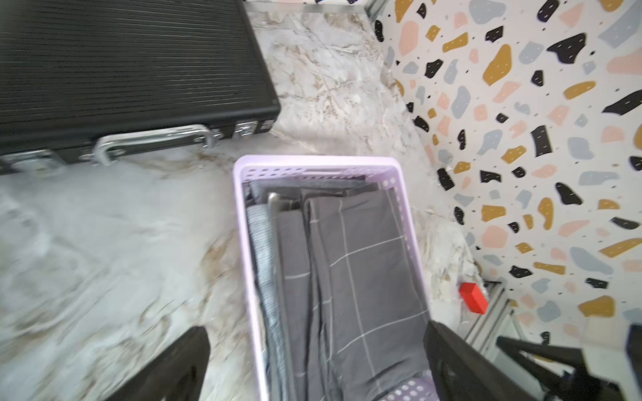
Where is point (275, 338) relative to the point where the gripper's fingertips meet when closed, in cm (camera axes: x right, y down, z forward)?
(-4.6, 8.4, 14.7)

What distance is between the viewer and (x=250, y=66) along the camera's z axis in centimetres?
28.0

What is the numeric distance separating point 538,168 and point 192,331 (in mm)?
619

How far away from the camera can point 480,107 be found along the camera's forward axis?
47.7 cm

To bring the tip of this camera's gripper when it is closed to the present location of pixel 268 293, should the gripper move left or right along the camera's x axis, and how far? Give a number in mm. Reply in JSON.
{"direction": "left", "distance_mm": 53}

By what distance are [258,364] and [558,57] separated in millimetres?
615

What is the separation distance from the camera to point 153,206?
10.22 inches

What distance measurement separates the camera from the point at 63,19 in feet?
0.66

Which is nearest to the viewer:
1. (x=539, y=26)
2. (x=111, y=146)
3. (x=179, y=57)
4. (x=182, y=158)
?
(x=111, y=146)

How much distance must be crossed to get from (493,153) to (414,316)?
394 millimetres

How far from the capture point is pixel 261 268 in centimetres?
23.9

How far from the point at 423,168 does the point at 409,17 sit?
31.9cm

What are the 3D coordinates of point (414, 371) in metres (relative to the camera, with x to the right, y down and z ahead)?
(0.131, 0.212, 0.304)

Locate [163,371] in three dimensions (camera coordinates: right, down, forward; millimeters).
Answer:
(-47, 48, 68)

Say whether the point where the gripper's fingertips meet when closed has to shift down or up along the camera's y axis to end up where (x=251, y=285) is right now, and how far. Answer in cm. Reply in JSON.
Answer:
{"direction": "down", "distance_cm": 2.6}

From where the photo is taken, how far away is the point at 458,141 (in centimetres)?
53.1

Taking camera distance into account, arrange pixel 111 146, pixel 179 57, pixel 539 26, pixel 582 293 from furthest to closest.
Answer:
pixel 582 293 > pixel 539 26 > pixel 179 57 > pixel 111 146

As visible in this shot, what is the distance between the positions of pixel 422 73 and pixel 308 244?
49.8 centimetres

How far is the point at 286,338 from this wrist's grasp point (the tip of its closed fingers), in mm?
172

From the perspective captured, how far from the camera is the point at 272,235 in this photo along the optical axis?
0.803 ft

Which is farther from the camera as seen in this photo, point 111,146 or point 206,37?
point 206,37

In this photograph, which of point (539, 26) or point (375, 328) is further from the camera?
point (539, 26)

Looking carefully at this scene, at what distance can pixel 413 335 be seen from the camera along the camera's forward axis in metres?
0.31

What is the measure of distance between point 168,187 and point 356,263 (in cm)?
24.7

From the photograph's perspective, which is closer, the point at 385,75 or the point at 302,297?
the point at 302,297

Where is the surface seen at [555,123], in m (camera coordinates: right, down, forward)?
(0.434, -0.138, 0.409)

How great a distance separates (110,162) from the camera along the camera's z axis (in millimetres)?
235
